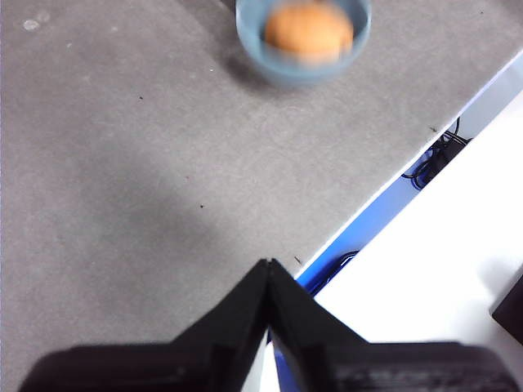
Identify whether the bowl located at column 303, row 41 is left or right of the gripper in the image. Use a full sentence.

Horizontally, the bowl located at column 303, row 41 is offset from the gripper to the right.

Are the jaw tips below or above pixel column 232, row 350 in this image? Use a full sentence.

In the image, the jaw tips are above pixel column 232, row 350.

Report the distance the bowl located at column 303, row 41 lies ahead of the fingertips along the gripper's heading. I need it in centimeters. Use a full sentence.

Counting only the direction the gripper points, the bowl located at column 303, row 41 is ahead of the jaw tips by 29.7 cm.

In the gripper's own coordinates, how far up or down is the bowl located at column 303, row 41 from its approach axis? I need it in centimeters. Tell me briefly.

Go 8.6 cm up.

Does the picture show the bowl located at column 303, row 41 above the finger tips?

Yes.

